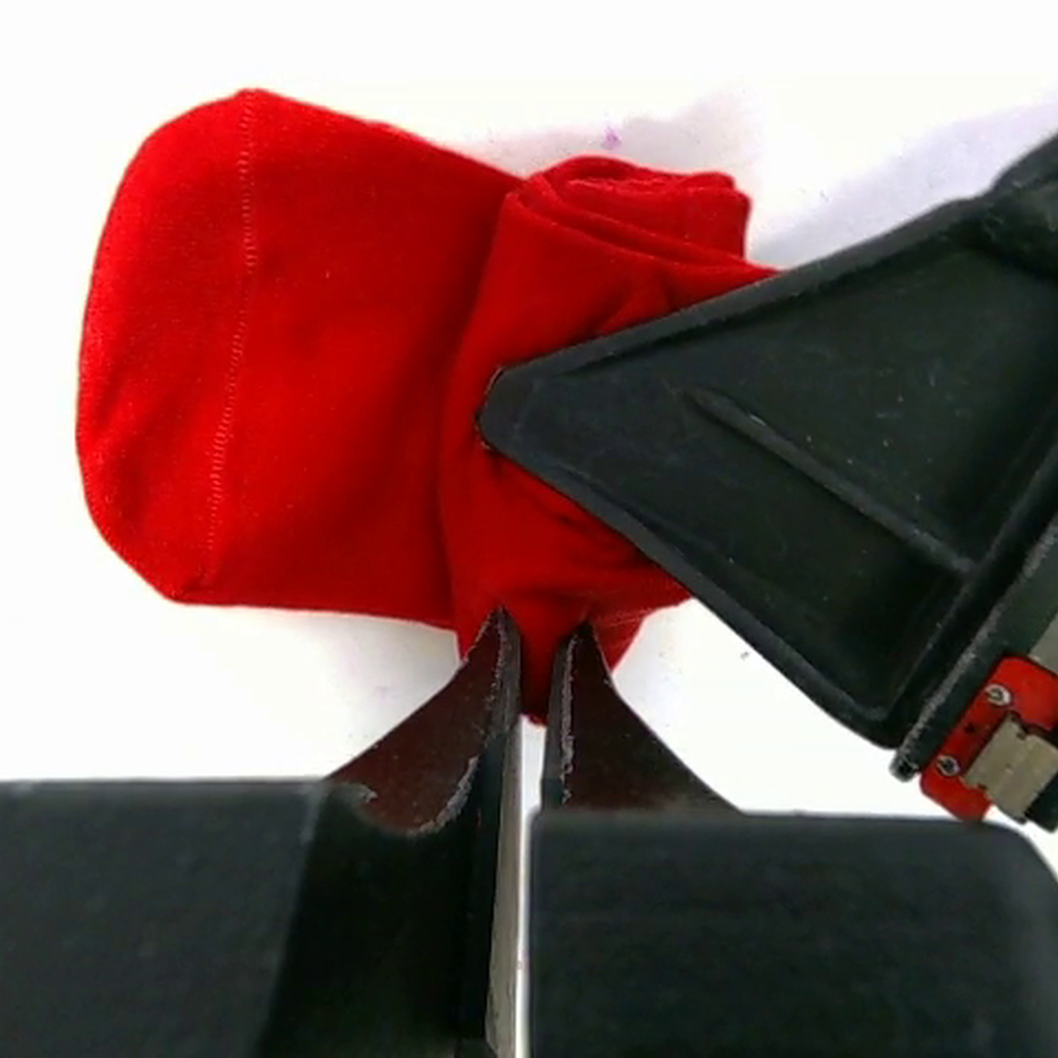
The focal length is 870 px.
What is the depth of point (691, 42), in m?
0.154
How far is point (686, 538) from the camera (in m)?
0.120
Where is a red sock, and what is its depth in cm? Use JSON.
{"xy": [318, 281], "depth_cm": 12.7}
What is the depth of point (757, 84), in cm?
16.1
